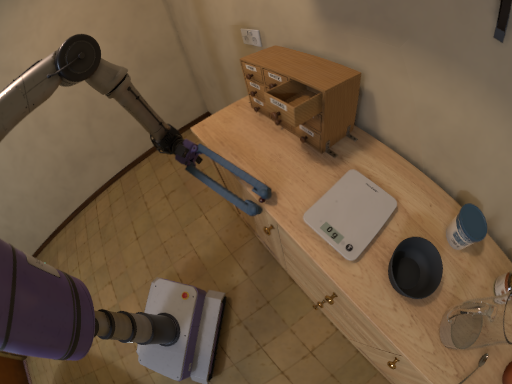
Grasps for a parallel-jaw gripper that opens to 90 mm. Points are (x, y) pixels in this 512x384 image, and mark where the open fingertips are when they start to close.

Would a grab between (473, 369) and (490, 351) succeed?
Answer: No

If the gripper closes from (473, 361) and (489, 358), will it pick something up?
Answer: No

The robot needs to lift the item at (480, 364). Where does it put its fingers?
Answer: [[479, 349], [483, 370]]

